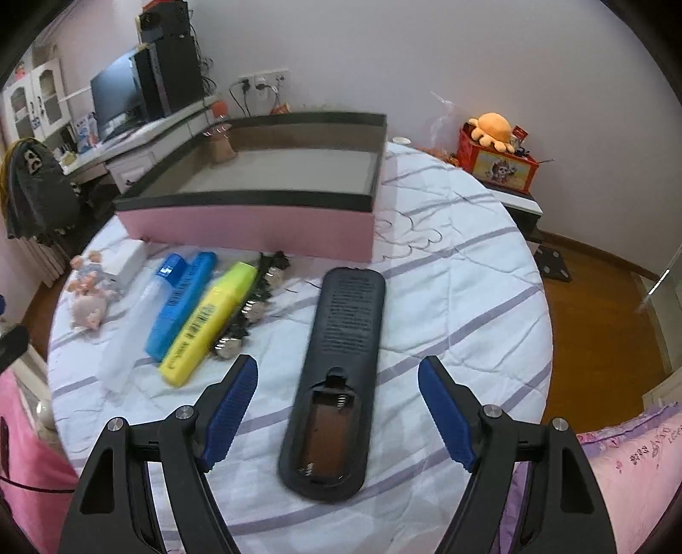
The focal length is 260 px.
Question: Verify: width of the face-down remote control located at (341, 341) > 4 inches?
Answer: no

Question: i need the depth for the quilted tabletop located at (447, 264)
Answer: 19.9 centimeters

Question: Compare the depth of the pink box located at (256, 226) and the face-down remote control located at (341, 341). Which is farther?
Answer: the pink box

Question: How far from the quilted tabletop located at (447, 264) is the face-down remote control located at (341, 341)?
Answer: 11.2 centimeters

